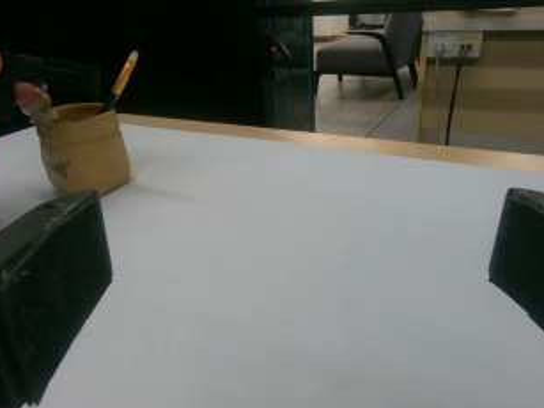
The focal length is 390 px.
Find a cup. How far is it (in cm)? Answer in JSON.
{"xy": [84, 149], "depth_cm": 35.4}
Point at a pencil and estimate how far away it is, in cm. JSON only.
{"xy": [123, 78], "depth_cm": 35.5}
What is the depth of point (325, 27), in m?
3.838
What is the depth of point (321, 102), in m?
3.447
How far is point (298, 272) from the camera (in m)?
0.257
